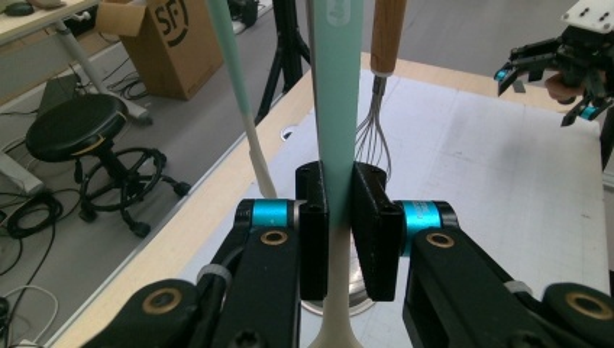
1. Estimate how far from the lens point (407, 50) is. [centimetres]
190.0
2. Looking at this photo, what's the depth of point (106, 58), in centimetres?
216.3
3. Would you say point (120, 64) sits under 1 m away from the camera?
no
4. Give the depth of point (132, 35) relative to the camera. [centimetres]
138.2
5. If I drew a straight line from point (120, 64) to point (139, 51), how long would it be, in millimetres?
639
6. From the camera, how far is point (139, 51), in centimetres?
159.6
